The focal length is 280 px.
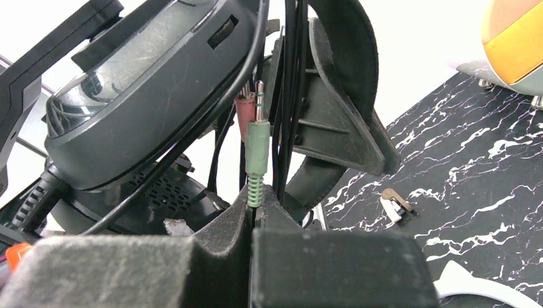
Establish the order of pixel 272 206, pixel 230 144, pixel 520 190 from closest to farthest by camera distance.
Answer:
pixel 272 206, pixel 520 190, pixel 230 144

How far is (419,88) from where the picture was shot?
0.71 meters

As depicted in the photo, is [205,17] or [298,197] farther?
[298,197]

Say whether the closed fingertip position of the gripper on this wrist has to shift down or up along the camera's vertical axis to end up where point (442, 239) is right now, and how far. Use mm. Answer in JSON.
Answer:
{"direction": "down", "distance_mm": 112}

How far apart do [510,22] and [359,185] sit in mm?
401

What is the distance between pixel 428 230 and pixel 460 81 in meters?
0.37

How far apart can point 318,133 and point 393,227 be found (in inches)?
15.46

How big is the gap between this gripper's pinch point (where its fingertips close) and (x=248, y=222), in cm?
4.4

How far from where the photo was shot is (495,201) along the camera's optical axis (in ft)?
1.35

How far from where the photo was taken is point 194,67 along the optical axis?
11.6 cm

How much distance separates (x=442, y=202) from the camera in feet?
1.56

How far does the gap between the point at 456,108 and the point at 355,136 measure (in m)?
0.53

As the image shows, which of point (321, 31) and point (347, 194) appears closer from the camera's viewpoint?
point (321, 31)

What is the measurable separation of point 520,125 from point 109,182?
59.1 cm

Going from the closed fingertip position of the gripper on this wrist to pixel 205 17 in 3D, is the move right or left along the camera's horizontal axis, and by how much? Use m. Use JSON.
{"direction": "left", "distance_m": 0.021}

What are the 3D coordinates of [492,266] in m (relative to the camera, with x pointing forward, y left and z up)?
(0.364, -0.293, -0.145)

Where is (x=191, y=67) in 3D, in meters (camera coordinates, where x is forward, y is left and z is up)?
(0.116, 0.034, 0.038)

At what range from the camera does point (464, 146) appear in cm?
50.9

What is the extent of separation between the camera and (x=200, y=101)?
11.9 centimetres

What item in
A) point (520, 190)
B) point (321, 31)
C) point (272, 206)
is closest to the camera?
point (272, 206)

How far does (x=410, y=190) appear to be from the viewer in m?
0.54

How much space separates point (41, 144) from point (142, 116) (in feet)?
11.07

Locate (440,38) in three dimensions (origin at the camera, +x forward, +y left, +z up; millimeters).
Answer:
(659, -405, 283)

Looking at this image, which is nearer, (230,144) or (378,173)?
(378,173)

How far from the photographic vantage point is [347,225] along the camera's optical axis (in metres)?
0.61

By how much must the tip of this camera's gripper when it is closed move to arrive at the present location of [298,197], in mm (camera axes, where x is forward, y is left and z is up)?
(62, -28, -14)

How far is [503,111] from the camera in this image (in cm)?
49.3
